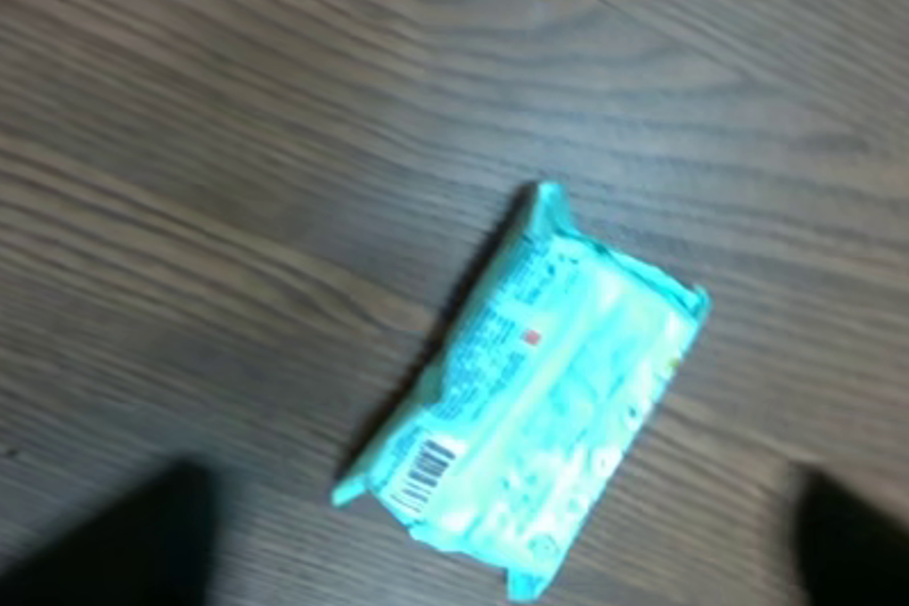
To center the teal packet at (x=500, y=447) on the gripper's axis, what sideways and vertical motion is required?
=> 0.1 cm right / 10.0 cm down.
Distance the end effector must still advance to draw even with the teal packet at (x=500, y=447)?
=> Approximately 11.8 cm.
